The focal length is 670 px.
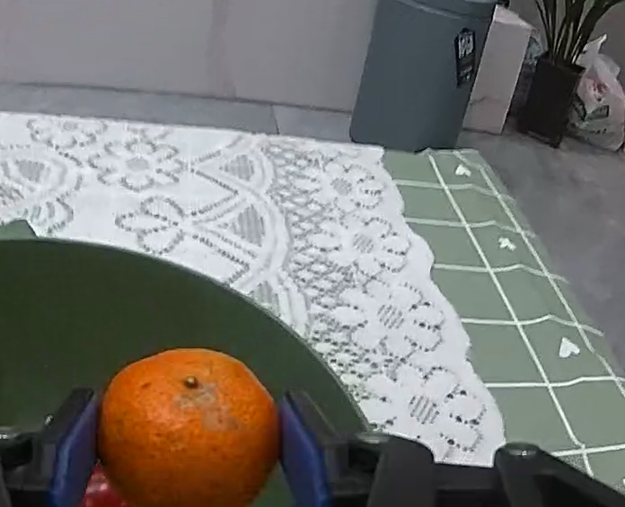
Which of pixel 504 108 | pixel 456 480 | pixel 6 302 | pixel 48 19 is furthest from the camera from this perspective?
pixel 504 108

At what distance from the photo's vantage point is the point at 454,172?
0.52 metres

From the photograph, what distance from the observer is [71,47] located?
141.3 centimetres

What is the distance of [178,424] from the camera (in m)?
0.12

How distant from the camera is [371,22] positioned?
150.2 centimetres

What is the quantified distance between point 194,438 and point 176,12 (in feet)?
4.73

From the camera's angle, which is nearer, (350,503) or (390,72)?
(350,503)

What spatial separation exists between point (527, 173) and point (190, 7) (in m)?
0.89

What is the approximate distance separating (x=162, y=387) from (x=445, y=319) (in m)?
0.27

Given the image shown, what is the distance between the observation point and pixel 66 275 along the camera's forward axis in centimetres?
22.5

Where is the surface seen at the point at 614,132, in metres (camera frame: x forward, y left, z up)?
(1.811, -0.897, 0.343)

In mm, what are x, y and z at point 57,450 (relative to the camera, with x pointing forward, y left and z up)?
(99, 40, -32)

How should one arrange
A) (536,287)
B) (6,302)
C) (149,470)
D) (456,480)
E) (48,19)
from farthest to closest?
(48,19)
(536,287)
(6,302)
(149,470)
(456,480)

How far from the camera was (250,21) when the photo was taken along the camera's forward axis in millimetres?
1456

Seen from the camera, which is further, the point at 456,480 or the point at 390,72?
the point at 390,72

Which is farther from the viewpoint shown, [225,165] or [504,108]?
[504,108]

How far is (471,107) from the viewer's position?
5.488 ft

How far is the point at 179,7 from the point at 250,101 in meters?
0.29

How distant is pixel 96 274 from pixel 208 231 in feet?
0.54

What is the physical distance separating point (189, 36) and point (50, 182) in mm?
1150

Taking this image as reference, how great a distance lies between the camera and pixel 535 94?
5.688ft

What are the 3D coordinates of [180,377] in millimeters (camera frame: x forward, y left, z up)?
(127, 25, -24)

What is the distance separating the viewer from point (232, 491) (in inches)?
4.87
